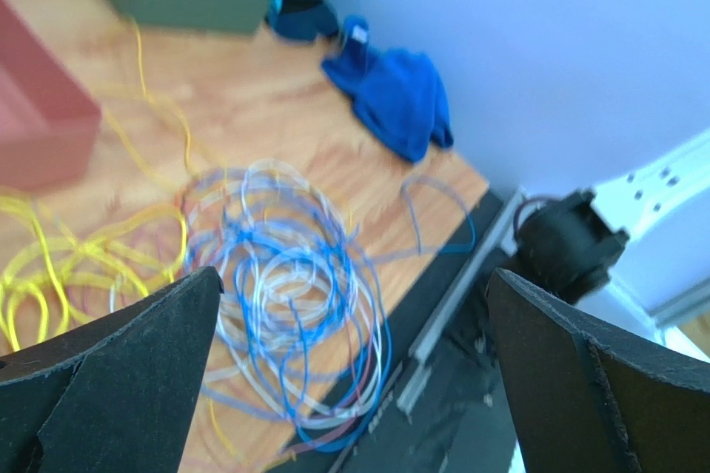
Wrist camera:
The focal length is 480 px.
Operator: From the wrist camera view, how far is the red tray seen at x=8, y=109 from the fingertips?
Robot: roughly 33.9cm
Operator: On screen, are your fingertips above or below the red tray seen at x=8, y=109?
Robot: below
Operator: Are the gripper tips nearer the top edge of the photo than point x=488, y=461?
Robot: yes
